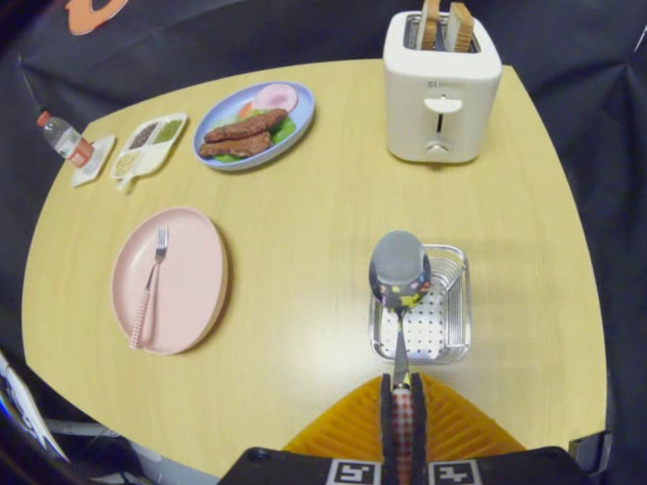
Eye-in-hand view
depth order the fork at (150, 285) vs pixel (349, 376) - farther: fork at (150, 285)
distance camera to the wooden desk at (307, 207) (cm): 40.0
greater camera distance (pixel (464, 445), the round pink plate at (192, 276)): round pink plate at (192, 276)
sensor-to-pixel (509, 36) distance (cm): 45.1
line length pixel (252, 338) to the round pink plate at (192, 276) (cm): 12.6
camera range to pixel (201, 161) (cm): 43.8
